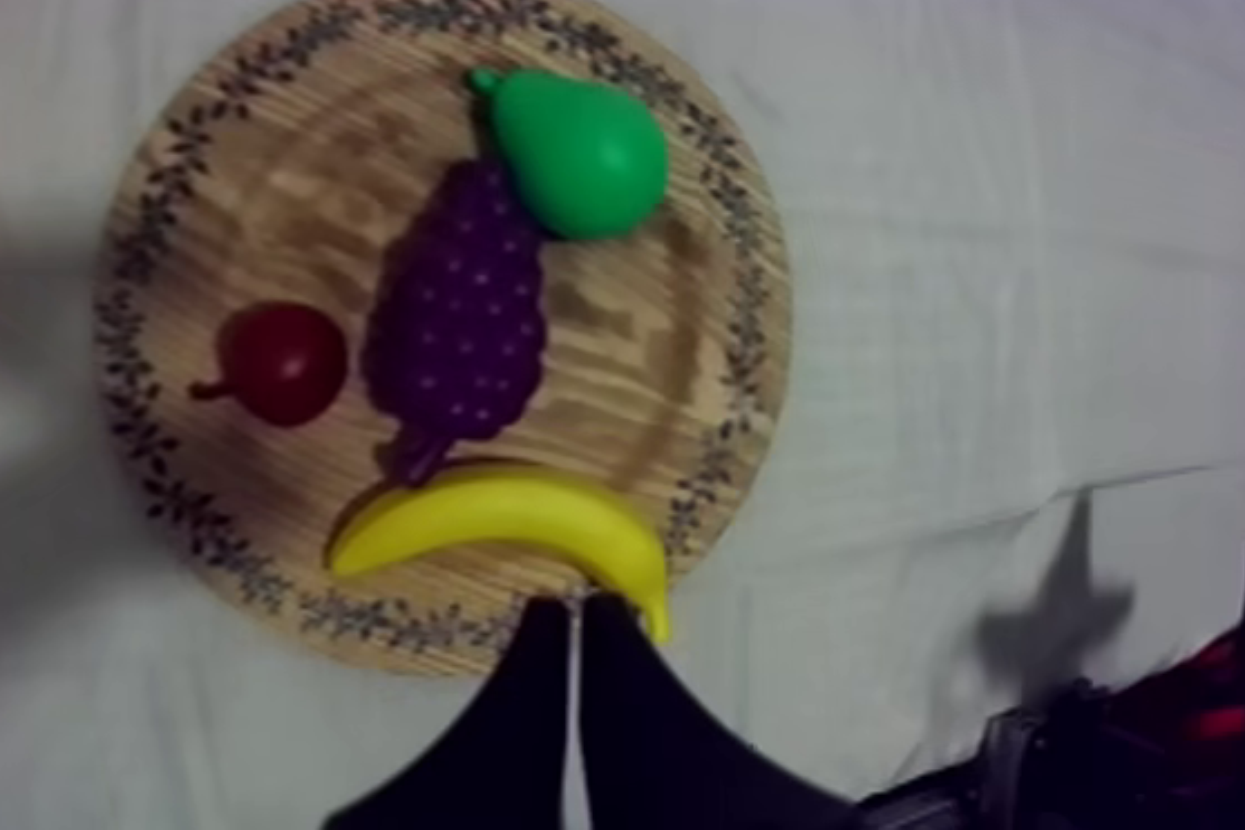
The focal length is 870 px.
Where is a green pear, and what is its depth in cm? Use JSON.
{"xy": [577, 153], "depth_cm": 33.9}
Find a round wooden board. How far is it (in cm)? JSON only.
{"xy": [667, 359], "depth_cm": 41.3}
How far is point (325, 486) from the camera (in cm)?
37.0
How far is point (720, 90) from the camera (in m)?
0.415
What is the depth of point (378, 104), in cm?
36.7
